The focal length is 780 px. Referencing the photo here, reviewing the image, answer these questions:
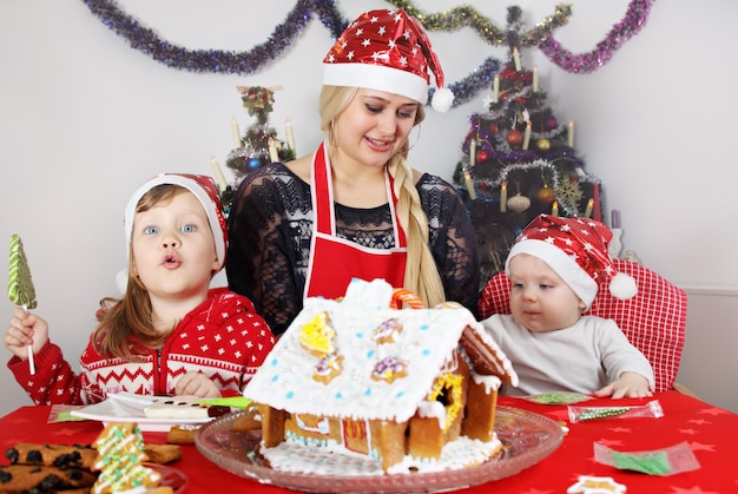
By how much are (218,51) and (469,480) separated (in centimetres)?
364

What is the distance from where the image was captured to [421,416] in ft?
2.98

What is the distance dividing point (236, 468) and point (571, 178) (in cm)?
362

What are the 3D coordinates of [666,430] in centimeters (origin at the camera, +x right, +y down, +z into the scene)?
(44, 27, 116)

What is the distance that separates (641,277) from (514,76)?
8.11ft

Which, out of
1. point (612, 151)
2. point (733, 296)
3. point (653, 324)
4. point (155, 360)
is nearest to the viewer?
point (155, 360)

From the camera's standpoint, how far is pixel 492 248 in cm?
409

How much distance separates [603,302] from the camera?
212 centimetres

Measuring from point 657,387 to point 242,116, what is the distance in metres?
2.90

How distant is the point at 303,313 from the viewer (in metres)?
1.04

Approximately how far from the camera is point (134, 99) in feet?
13.2

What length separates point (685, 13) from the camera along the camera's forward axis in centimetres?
358

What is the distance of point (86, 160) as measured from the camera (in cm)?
390

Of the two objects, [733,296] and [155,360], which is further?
[733,296]

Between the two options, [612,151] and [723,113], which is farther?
[612,151]

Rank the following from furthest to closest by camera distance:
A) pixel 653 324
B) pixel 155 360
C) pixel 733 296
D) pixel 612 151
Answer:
pixel 612 151 > pixel 733 296 > pixel 653 324 > pixel 155 360

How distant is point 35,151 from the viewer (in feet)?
12.4

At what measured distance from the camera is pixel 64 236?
12.7 feet

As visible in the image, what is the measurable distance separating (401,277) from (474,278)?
0.88 feet

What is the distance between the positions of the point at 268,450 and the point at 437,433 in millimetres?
240

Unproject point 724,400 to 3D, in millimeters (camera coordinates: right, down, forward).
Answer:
(1521, 656, 3330)

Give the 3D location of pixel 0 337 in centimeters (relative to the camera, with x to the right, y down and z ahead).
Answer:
(-180, 44, 381)

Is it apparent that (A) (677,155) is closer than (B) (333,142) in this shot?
No
